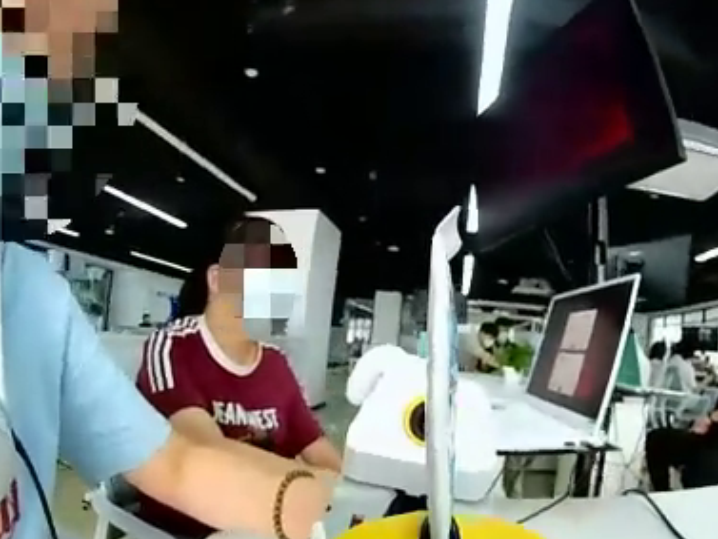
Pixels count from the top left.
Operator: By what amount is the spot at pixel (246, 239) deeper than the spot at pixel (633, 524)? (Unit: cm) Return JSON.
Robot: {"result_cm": 37.5}
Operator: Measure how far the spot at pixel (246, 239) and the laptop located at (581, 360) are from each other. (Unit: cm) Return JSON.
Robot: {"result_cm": 62.1}
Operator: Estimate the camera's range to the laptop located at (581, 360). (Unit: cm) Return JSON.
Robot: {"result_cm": 55.6}
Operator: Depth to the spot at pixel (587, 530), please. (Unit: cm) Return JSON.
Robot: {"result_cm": 37.0}
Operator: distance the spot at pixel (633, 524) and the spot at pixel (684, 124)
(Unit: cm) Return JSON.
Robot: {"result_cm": 288.4}
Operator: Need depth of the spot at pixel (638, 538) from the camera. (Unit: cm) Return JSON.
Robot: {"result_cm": 31.8}
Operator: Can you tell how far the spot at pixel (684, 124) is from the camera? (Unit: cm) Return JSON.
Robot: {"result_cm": 202.9}
